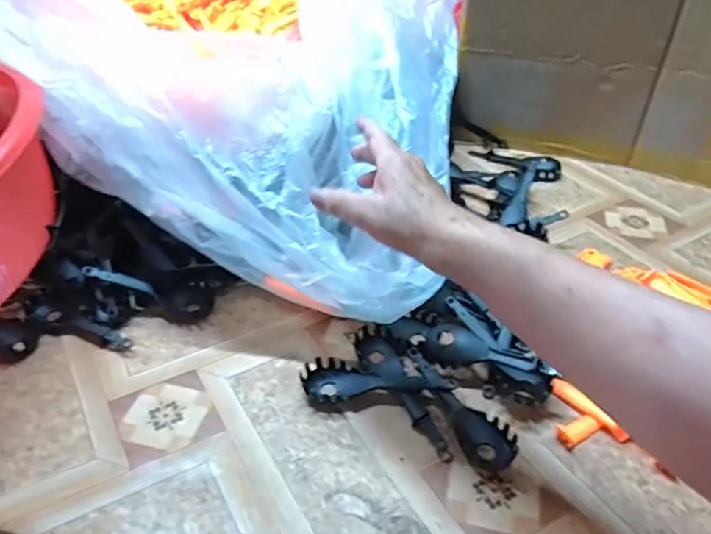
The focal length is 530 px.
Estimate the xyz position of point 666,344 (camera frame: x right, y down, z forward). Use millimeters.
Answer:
(149, 37, 255)

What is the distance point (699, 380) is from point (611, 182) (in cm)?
50.8

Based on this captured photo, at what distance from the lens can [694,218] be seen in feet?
2.07

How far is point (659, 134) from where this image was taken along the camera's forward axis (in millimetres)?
685

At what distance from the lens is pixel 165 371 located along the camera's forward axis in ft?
1.53

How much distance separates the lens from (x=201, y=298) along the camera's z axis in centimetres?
52.0

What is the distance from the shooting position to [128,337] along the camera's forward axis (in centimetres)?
49.4

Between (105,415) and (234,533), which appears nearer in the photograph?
(234,533)

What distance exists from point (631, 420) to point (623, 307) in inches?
2.37

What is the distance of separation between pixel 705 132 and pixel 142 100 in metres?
0.65

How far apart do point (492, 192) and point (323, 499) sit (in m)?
0.42

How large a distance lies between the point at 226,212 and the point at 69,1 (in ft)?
0.96

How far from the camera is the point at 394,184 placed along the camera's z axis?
36.4 cm

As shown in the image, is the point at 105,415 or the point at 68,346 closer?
the point at 105,415

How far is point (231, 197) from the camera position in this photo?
0.45 metres

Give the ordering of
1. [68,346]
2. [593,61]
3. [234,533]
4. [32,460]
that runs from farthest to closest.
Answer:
[593,61] > [68,346] > [32,460] > [234,533]

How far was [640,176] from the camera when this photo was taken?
0.69 metres

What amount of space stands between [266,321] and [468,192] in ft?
1.03

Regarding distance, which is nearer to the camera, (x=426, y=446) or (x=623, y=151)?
(x=426, y=446)

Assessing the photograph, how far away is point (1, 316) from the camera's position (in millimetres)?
503

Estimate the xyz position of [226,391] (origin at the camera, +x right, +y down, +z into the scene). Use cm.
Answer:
(-11.0, 10.6, 45.1)

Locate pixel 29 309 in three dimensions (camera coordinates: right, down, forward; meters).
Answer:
(-0.315, 0.041, 0.511)

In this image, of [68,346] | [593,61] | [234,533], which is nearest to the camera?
[234,533]
